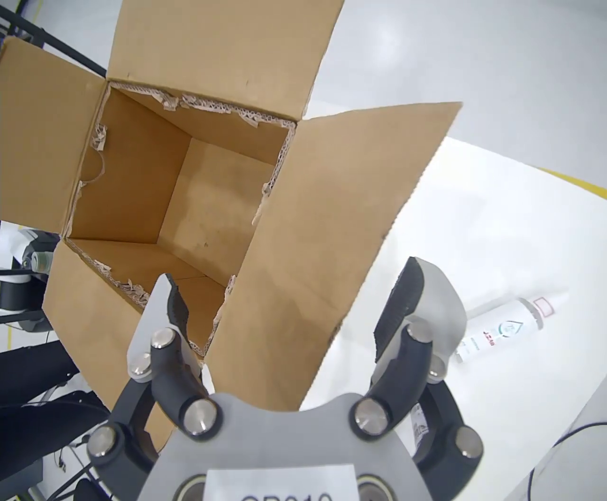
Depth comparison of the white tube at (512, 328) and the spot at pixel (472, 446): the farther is the white tube at (512, 328).
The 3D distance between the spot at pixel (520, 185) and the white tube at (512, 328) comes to 0.163 m.
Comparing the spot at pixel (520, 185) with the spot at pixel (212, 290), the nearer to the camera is the spot at pixel (520, 185).
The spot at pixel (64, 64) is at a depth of 0.250 m.
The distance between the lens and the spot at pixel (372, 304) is 0.311 m.
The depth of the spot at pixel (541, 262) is 0.242 m.
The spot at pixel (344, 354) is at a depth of 0.324 m.
